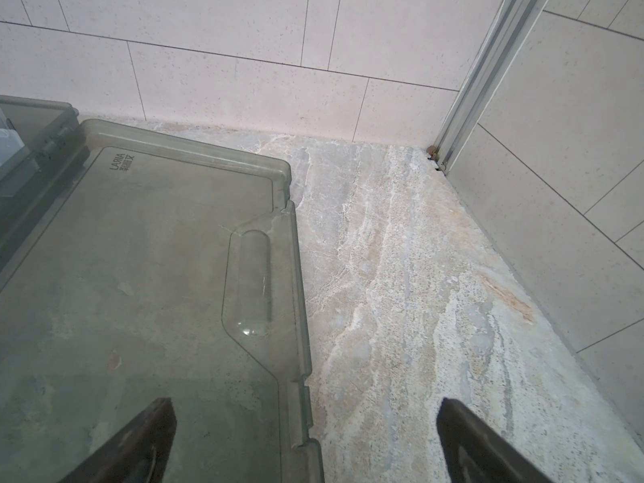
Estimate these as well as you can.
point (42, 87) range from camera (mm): 333
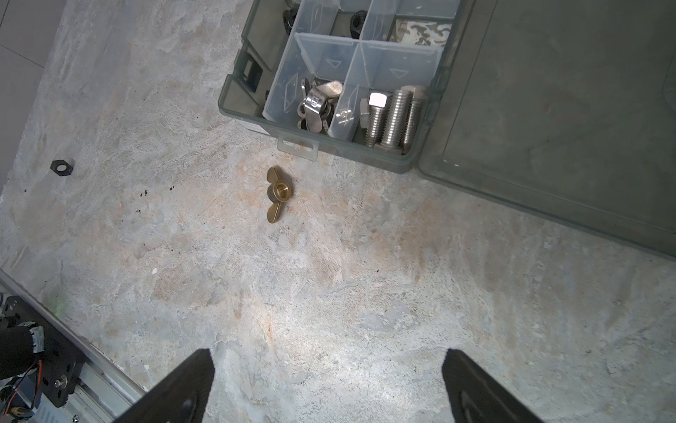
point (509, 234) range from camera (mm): 198
